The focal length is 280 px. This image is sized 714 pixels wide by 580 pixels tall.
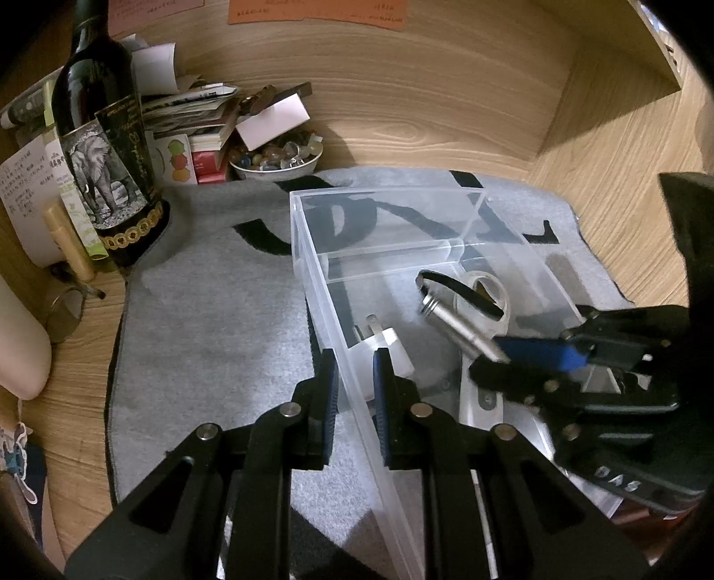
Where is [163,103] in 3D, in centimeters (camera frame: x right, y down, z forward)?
(-16.8, -16.2, 15.2)

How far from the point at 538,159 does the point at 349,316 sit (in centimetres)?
48.1

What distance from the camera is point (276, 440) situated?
0.063 m

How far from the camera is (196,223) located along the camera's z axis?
22.1 centimetres

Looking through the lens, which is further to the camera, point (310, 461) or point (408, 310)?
point (408, 310)

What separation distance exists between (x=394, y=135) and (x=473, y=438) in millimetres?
380

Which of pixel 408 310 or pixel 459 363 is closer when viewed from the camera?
pixel 459 363

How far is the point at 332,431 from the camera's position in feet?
0.257

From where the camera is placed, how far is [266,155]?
247 millimetres

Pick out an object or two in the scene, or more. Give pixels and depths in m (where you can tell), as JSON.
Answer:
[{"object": "grey mat", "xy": [210, 312], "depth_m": 0.181}, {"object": "wine bottle", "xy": [105, 147]}]

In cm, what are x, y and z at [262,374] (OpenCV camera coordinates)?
(-6.0, 5.5, 16.2)

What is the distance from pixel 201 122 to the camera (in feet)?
0.579

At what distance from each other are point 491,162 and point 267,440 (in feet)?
1.653

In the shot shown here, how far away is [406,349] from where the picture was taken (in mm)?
188

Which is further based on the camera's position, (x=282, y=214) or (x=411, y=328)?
(x=282, y=214)

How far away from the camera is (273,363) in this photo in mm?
168

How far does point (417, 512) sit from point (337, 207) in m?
0.201

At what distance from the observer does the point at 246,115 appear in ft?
0.725
